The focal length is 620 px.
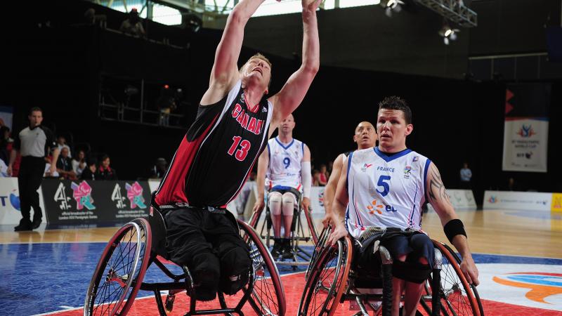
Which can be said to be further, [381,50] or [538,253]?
[381,50]

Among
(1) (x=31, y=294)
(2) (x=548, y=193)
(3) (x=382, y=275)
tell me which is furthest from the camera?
(2) (x=548, y=193)

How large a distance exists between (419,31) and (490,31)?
2.50 meters

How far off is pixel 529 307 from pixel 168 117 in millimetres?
12323

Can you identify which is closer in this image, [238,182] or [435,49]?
[238,182]

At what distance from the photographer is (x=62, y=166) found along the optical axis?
1098 cm

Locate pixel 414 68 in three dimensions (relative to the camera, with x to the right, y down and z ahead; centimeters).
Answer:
(482, -325, 2255)

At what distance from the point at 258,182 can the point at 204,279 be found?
148 inches

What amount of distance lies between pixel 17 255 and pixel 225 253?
425 centimetres

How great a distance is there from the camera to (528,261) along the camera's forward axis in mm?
7297

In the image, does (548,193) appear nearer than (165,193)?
No

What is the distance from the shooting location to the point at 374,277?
320 cm

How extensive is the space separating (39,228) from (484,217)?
10909 mm

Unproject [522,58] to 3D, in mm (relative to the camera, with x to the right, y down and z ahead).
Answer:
(8448, -3480, 21781)

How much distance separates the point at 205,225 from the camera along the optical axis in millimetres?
3023

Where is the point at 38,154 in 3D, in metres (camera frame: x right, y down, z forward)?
(-3.30, -0.05, 8.49)

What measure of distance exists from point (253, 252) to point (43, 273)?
9.56ft

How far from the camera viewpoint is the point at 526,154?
800 inches

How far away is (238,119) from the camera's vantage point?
10.1 feet

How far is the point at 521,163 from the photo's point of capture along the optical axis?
20406 mm

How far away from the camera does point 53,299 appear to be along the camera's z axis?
440cm

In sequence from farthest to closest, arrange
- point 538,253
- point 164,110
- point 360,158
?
point 164,110 → point 538,253 → point 360,158

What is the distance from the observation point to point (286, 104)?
3.38 meters
